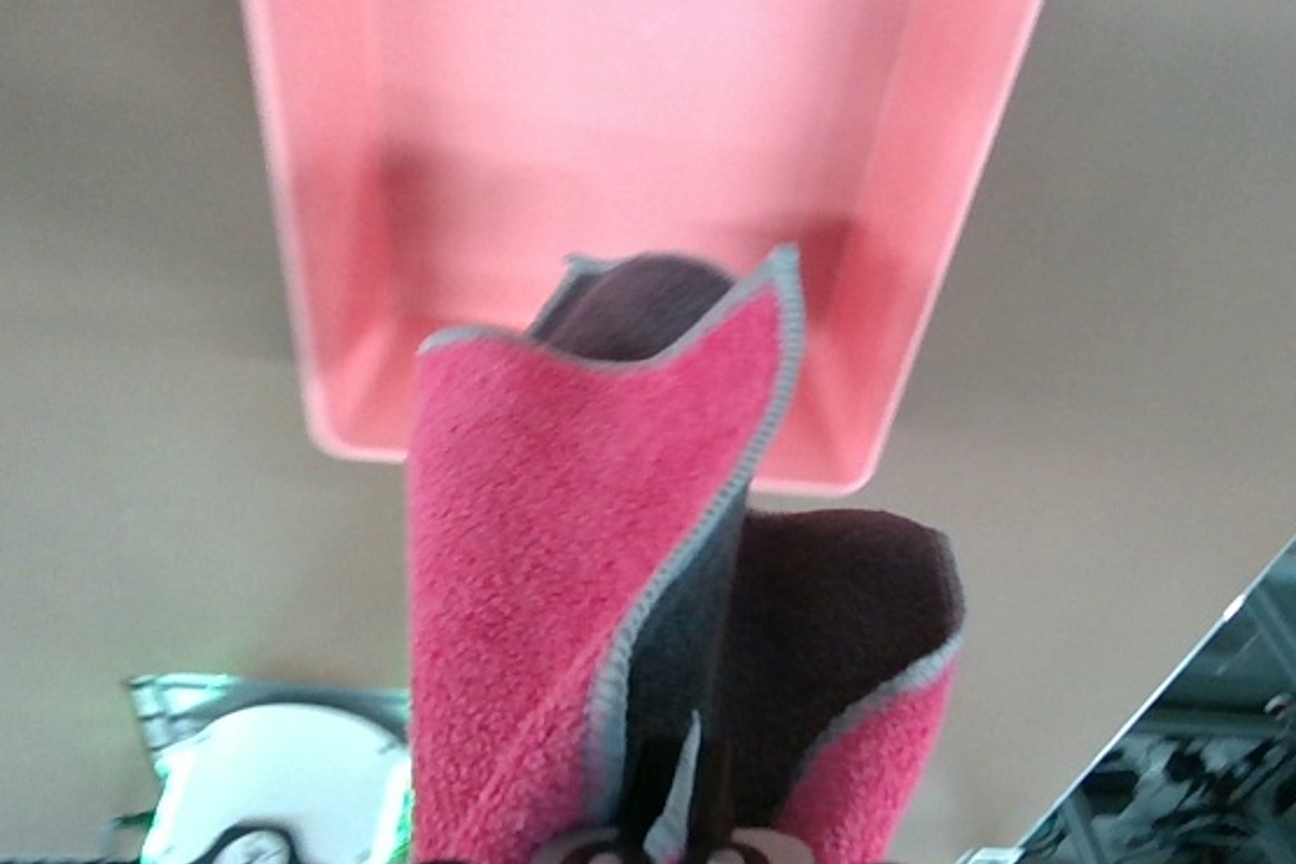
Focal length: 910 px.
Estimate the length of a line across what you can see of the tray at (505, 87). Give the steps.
True size ≈ 24.5 cm
Opposite edges: (274, 198), (970, 198)
Size in the image = 970 − 274 = 696 px
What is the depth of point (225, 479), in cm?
50.9
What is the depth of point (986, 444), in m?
0.550
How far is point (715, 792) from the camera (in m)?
0.139
